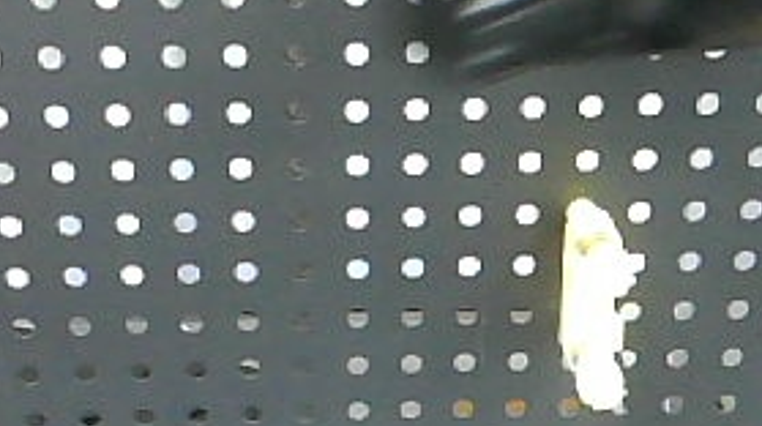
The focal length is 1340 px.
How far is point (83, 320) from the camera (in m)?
0.381
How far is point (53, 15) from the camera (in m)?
0.343
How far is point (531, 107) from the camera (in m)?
0.359
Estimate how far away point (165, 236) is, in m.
0.372
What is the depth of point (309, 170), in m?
0.367
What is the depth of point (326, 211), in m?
0.372
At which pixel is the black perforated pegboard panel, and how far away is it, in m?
(53, 394), 0.391 m
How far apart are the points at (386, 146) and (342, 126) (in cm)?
1.3
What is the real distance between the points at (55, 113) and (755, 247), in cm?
19.7
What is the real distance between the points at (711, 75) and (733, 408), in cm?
10.5
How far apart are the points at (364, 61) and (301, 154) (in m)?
0.031
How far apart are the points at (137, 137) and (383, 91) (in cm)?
6.7
